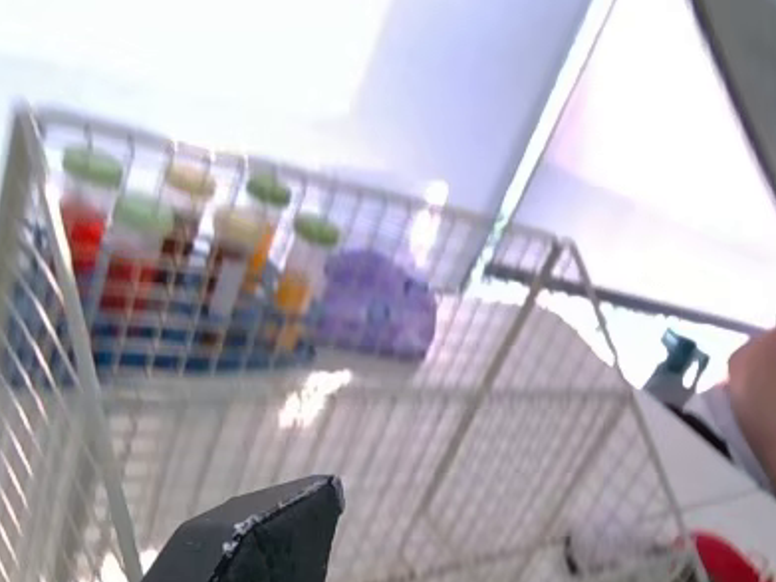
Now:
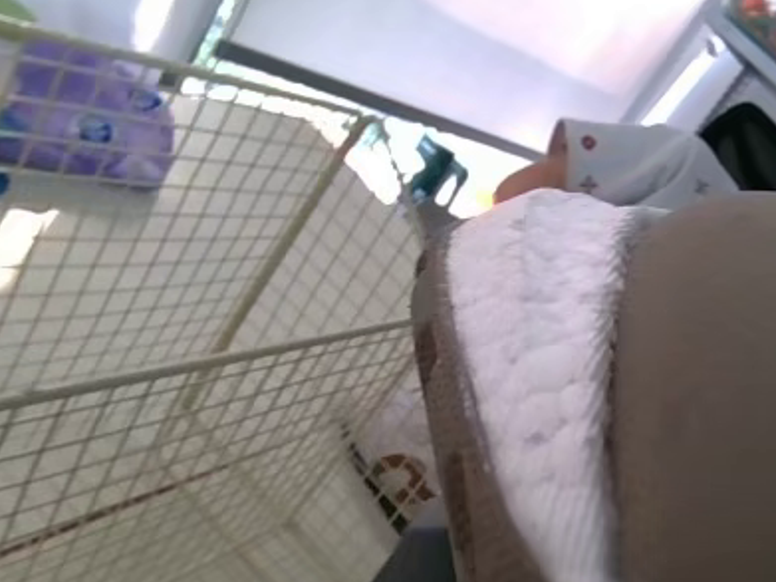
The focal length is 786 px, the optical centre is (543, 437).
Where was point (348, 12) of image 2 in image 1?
[589, 227]
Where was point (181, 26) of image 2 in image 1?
[453, 246]
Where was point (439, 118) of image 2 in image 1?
[679, 308]
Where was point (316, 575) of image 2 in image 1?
out of view
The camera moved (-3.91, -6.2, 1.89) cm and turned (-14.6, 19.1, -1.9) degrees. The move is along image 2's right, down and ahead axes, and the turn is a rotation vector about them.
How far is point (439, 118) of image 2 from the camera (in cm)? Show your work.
In image 1: (679, 308)
Lens distortion: small
Without the rotation = (679, 308) rotated by (14.6, -19.1, 1.9) degrees = (421, 88)
Shift in y = 88 - 118 = -30 px
Pixels from centre = 88 - 437 = -349 px
Depth = (focal length * move down - pixels from centre * move ahead) / shift = (786 * (-6.2) - (-349) * 1.89) / (-30) = (-4873.2 - (-659.61)) / (-30) = -4213.59 / (-30) = 140.5 cm
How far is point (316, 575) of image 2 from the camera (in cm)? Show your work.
In image 1: out of view, so can't triangulate
Depth ≈ 43.4 cm
